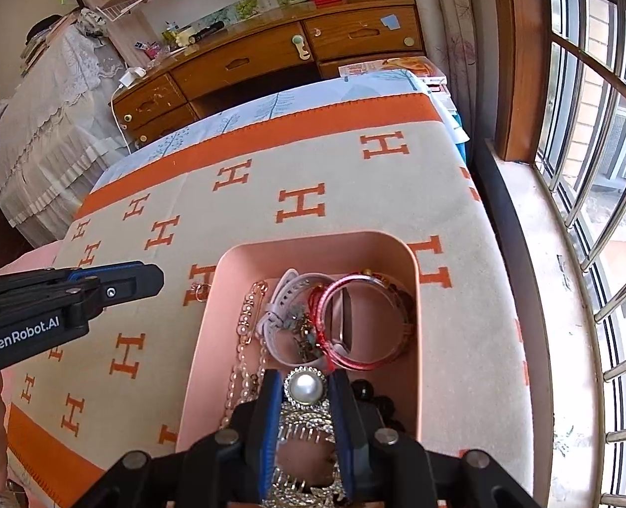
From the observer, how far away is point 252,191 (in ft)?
1.034

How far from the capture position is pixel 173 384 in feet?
0.686

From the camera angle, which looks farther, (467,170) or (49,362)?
(49,362)

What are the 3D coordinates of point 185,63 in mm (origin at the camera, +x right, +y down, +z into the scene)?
(-432, -694, 854)

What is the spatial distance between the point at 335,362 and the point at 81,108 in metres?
1.504

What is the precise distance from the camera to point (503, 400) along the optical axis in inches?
5.45

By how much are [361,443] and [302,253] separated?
14.4 cm

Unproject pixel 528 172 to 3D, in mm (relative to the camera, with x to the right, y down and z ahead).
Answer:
(595, -252, 675)

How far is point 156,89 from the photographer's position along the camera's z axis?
92.5 centimetres

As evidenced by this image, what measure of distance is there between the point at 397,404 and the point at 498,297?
9.9 centimetres

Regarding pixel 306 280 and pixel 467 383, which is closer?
pixel 467 383

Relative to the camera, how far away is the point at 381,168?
10.96 inches

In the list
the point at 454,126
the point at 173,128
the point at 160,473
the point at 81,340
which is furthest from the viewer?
the point at 173,128

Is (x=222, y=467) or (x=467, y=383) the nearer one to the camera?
(x=222, y=467)

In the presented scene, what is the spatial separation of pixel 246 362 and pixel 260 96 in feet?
3.469

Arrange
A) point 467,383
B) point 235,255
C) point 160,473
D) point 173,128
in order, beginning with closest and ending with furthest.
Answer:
1. point 160,473
2. point 467,383
3. point 235,255
4. point 173,128

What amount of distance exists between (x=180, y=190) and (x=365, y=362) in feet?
1.080

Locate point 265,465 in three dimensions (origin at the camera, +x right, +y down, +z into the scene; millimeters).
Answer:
(-12, 55, 65)

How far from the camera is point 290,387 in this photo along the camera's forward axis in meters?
0.119

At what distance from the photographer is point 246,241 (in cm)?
27.4

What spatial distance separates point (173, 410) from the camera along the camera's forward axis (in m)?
0.196

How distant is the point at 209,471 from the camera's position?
5.6cm

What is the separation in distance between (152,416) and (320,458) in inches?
5.82
